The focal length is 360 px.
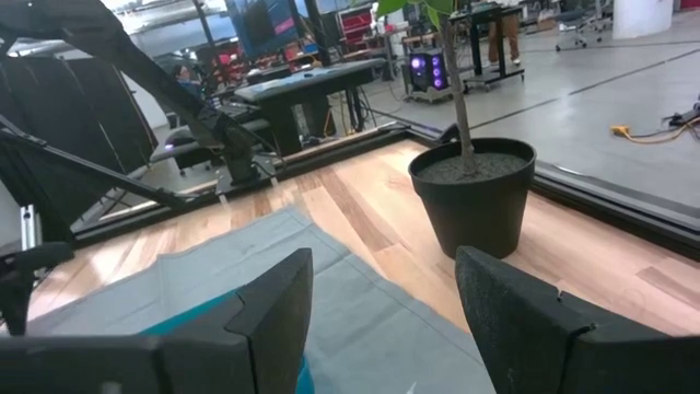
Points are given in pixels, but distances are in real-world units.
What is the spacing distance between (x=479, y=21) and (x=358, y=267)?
16.025 feet

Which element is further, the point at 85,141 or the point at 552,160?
the point at 85,141

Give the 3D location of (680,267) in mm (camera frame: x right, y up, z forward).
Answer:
(275, -57, 293)

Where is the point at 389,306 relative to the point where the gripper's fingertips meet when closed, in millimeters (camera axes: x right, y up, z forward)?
(26, -83, 225)

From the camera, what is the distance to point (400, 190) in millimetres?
564

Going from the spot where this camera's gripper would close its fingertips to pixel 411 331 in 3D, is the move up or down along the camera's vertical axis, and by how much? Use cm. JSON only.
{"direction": "down", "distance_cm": 9.4}

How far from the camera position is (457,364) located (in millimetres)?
261

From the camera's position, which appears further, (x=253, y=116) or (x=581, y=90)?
(x=581, y=90)

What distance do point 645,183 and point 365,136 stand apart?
1872 millimetres

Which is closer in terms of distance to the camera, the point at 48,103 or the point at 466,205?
the point at 466,205

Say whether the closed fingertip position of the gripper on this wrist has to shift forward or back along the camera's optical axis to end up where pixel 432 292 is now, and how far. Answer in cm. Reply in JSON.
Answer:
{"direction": "forward", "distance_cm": 23.0}

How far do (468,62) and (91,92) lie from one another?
4.680 m

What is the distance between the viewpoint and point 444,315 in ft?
1.016

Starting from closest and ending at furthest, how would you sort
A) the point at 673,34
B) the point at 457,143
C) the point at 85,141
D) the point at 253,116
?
the point at 457,143 < the point at 253,116 < the point at 85,141 < the point at 673,34

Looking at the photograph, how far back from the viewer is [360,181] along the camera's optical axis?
63.9cm

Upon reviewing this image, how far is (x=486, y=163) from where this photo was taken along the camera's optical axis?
36.7cm

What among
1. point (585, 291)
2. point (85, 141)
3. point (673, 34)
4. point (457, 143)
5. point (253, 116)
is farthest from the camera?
point (673, 34)

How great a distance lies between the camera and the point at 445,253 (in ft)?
1.275

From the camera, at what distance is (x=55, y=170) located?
0.671 m

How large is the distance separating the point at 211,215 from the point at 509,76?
472.4cm

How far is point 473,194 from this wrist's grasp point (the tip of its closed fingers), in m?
0.232

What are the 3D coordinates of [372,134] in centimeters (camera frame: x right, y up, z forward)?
(5.1, 15.5, 85.1)

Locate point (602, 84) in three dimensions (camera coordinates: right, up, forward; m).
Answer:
(2.585, 1.174, 3.619)

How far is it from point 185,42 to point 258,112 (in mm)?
4028

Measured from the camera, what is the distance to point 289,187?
70.0 centimetres

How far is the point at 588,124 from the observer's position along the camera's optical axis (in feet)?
9.115

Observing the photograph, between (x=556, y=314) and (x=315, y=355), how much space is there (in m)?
0.273
